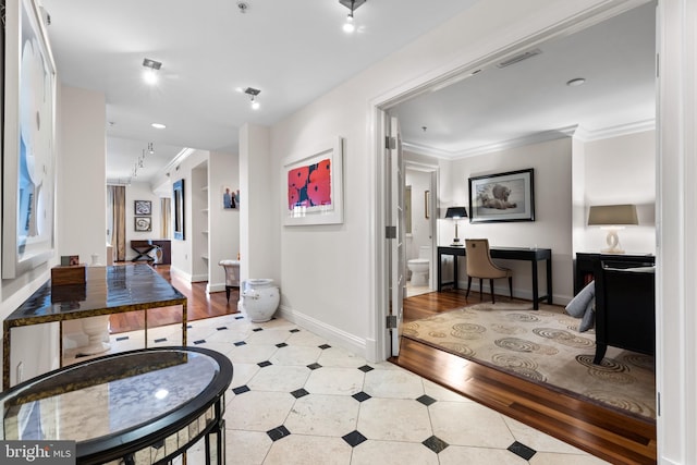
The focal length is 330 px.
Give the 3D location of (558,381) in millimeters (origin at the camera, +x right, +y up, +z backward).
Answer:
(1423, -1013, -2234)

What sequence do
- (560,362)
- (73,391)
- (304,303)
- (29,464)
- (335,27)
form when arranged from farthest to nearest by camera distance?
(304,303) > (560,362) > (335,27) > (73,391) > (29,464)

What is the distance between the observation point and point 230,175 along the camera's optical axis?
5.93 meters

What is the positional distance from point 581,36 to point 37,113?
10.6ft

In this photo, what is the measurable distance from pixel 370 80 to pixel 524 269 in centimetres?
376

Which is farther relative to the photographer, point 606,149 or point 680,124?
point 606,149

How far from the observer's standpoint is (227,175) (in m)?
5.89

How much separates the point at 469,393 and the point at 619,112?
12.4 ft

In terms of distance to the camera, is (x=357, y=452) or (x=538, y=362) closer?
(x=357, y=452)

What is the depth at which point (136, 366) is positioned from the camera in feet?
3.31

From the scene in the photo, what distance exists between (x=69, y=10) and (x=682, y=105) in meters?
3.06

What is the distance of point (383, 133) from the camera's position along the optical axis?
100 inches

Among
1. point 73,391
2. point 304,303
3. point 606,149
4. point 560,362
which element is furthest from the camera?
point 606,149

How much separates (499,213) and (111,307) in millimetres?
5078

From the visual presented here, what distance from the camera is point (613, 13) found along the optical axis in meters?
1.45

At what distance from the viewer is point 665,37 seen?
1.28m

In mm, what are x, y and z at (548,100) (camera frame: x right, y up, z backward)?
(2088, 1377, -3439)

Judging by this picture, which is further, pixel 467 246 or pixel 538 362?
pixel 467 246

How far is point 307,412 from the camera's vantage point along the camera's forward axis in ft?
6.22

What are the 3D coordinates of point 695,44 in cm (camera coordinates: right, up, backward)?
(127, 69, -121)

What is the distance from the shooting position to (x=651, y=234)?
398 cm

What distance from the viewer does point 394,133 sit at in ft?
8.75

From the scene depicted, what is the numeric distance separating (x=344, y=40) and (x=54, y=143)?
6.54 ft
